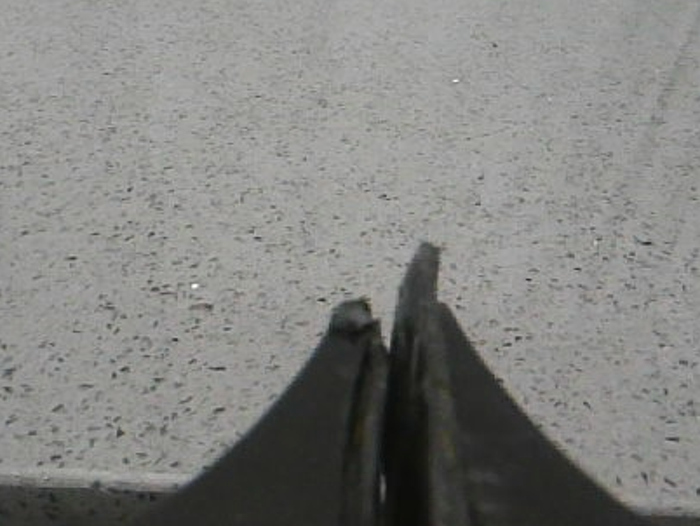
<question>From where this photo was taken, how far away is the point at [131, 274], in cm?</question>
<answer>25.4 centimeters.</answer>
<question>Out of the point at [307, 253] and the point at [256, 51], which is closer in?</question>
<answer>The point at [307, 253].</answer>
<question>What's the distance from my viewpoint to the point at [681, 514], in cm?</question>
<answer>19.1 centimeters.</answer>
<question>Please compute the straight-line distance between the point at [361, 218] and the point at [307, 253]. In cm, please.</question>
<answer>2.8 centimeters.</answer>
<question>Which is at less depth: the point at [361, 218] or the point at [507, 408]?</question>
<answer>The point at [507, 408].</answer>
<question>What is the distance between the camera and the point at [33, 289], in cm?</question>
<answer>24.6 centimeters.</answer>
